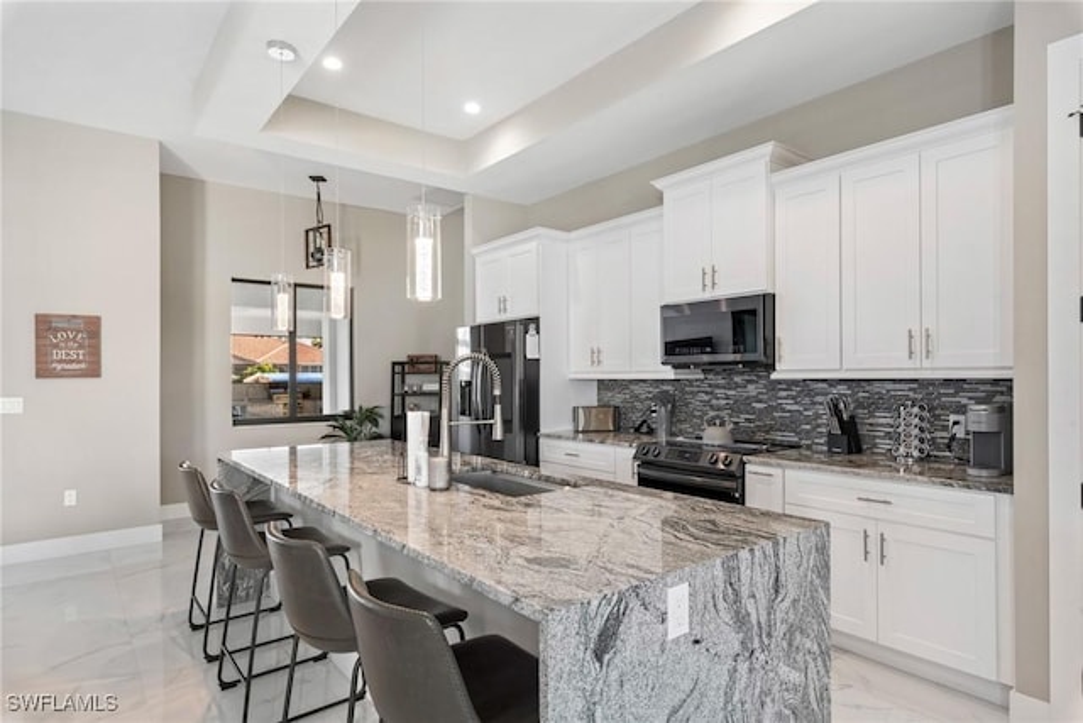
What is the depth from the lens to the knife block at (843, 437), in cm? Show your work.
Opposite edges: (852, 416), (852, 454)
True size across the line of sight ~ 20.9 cm
Size in pixels = 454 - 416 = 38 px
Focal length ~ 610 px
Distance = focal length * true size / size in pixels = 610 * 20.9 / 38 = 335.5 cm
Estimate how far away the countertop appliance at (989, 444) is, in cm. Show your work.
Opposite edges: (988, 404), (990, 472)
True size across the line of sight ~ 28.9 cm
Size in pixels = sqrt((990 - 988)**2 + (472 - 404)**2) = 68 px
Distance = focal length * true size / size in pixels = 610 * 28.9 / 68 = 259.2 cm
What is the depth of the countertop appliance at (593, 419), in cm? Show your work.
Opposite edges: (572, 419), (619, 418)
True size across the line of sight ~ 37.7 cm
Size in pixels = sqrt((619 - 572)**2 + (419 - 418)**2) = 47 px
Distance = focal length * true size / size in pixels = 610 * 37.7 / 47 = 489.3 cm
